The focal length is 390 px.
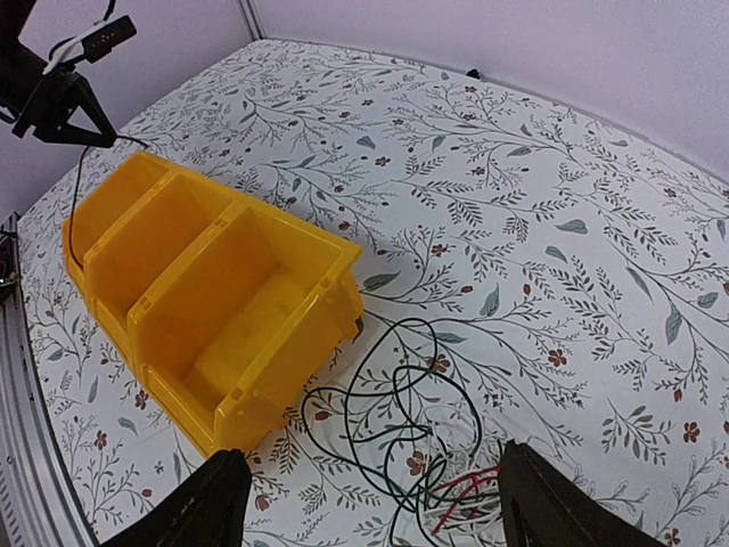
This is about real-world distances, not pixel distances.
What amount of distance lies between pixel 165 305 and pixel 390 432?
0.628ft

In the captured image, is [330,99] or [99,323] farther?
[330,99]

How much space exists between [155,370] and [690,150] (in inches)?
24.82

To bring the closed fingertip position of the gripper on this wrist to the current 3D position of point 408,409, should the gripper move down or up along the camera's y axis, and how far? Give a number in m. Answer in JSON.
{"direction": "down", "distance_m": 0.046}

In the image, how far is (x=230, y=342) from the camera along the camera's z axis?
319 mm

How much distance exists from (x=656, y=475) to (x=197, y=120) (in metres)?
0.76

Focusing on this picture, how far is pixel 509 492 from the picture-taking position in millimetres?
90

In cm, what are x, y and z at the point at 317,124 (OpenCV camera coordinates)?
(-6.6, -19.7, 49.9)

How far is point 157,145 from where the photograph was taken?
0.58 metres

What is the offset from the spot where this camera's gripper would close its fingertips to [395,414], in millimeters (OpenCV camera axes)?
(20, 49, 169)

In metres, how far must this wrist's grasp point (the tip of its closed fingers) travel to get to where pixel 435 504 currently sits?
0.17

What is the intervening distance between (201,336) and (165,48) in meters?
0.76

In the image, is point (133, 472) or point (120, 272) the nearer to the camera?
point (133, 472)

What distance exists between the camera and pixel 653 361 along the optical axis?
0.24 m

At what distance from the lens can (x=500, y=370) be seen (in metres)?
0.27

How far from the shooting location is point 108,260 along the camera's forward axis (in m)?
0.33

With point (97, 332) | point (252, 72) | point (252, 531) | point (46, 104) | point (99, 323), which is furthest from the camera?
point (252, 72)

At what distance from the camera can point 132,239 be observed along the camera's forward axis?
1.120 ft

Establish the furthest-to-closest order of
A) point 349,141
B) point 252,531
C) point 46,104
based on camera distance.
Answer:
point 349,141
point 46,104
point 252,531

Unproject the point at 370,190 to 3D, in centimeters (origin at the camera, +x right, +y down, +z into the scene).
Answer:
(0.5, -8.3, 40.0)

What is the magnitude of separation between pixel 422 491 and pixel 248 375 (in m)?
0.14

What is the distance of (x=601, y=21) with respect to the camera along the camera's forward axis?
0.34 metres

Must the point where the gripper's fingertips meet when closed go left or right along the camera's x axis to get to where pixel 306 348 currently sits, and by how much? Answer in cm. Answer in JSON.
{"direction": "left", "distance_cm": 4.1}

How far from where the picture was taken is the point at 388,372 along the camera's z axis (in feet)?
0.93

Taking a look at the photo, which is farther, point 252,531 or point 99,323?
point 99,323

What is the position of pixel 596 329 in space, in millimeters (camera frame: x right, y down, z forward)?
(180, 46, 265)
